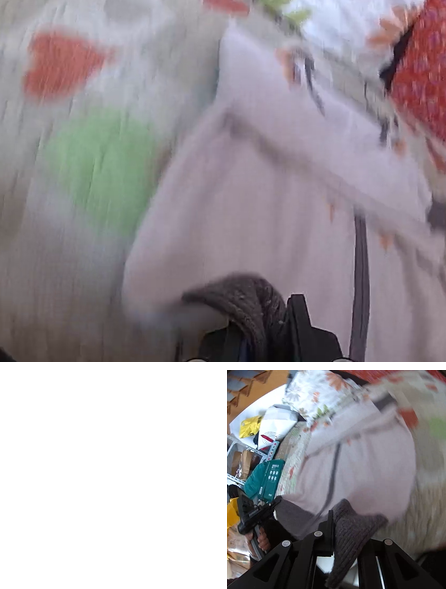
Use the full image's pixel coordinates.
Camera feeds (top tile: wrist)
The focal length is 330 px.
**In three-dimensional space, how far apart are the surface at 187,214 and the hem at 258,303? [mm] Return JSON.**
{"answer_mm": 100}

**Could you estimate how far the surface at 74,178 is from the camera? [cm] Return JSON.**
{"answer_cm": 17.9}

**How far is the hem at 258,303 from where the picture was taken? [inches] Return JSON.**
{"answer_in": 4.3}

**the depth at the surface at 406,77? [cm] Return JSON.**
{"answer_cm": 65.3}

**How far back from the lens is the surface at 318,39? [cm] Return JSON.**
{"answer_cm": 52.5}

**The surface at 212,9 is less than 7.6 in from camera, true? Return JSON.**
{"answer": false}

